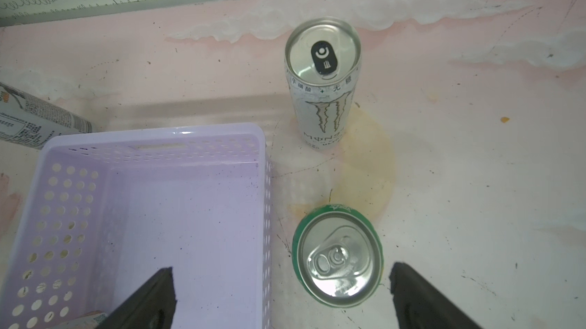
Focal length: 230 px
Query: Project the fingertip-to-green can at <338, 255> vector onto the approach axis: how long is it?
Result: Around 1.9 inches forward.
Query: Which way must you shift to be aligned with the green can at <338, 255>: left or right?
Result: Right, as far as I can tell.
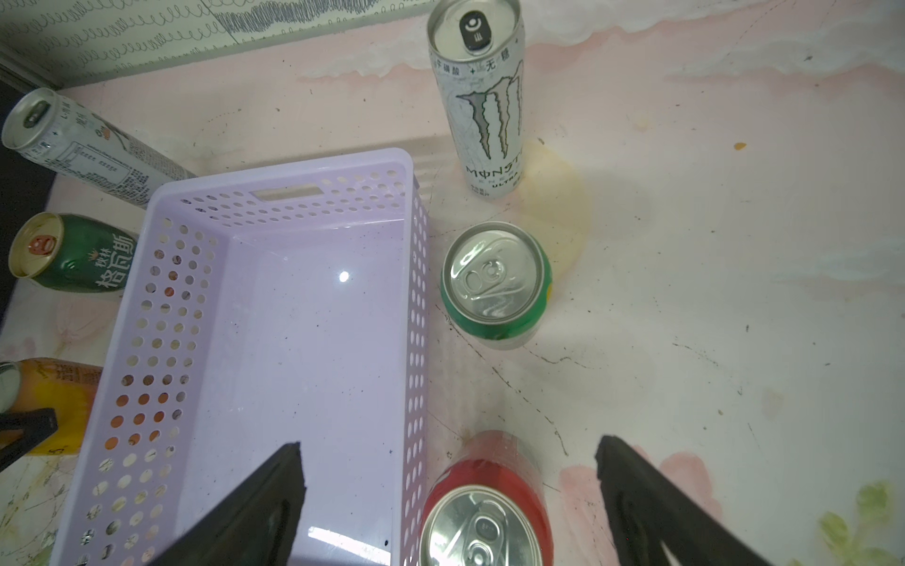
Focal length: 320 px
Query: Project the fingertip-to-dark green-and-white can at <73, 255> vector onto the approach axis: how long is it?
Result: Around 7.0 inches forward.
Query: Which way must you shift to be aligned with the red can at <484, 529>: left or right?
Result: Right, as far as I can tell.
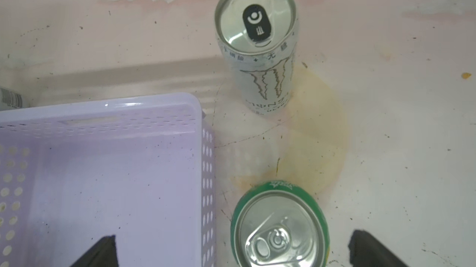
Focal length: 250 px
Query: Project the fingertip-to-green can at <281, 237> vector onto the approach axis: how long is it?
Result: Around 1.6 inches forward.
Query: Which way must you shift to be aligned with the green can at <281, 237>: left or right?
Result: Right, as far as I can tell.
